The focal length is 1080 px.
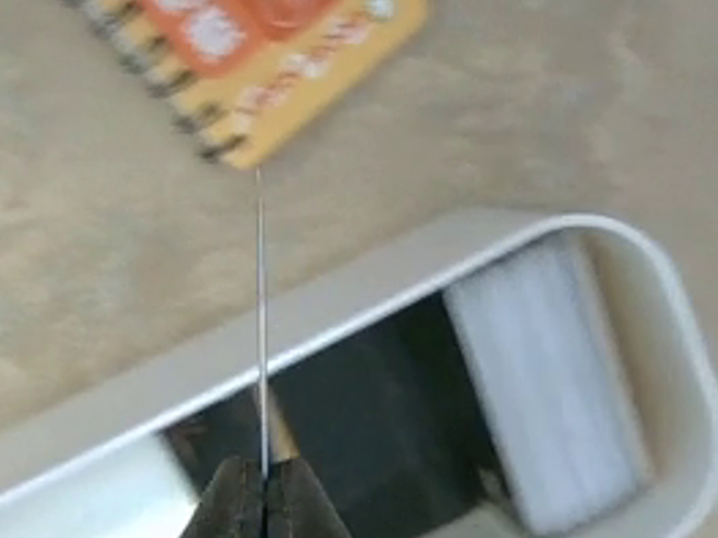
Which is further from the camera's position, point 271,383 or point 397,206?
point 397,206

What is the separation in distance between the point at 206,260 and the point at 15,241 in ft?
0.198

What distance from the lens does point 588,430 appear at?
1.053ft

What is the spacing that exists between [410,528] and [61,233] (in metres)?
0.148

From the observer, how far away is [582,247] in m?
0.320

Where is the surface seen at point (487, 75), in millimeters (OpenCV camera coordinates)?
(41, -63, 362)

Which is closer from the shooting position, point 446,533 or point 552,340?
point 552,340

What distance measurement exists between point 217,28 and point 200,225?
61 millimetres

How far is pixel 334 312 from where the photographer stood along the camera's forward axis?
0.957 ft

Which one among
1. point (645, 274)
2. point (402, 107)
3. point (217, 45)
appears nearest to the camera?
point (645, 274)

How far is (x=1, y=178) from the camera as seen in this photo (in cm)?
32.7

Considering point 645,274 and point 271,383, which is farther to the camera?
point 271,383

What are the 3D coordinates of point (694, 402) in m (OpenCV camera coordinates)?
(0.094, 0.038, 0.307)

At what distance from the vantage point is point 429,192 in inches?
14.23

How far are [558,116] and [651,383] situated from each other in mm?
100

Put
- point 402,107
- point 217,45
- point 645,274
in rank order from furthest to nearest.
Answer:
point 402,107 > point 217,45 > point 645,274

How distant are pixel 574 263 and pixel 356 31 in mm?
98

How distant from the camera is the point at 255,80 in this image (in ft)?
1.087

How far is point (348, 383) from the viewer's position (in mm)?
341

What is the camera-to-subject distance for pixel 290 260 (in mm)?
352

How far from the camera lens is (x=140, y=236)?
1.113 feet

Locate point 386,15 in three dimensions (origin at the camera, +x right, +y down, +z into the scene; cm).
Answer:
(0.8, -7.8, 34.0)

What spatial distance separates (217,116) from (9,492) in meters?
0.133
